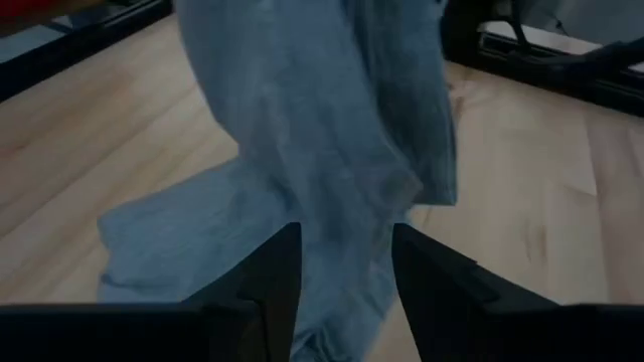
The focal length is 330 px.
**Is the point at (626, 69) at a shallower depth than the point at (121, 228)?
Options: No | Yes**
No

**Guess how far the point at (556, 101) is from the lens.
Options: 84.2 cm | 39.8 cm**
39.8 cm

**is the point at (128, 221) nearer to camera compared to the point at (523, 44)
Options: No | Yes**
Yes

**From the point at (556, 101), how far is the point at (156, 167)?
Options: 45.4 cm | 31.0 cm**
45.4 cm

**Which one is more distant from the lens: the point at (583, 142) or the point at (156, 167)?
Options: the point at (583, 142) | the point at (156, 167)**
the point at (583, 142)

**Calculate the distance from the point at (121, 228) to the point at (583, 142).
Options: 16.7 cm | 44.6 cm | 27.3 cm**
44.6 cm

